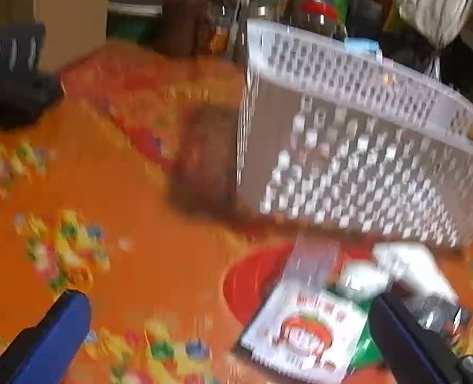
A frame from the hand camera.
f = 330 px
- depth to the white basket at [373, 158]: 21.3 centimeters
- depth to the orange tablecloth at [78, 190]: 25.0 centimeters
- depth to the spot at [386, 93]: 38.1 centimeters
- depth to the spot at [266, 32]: 34.0 centimeters
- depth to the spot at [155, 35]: 57.8 centimeters
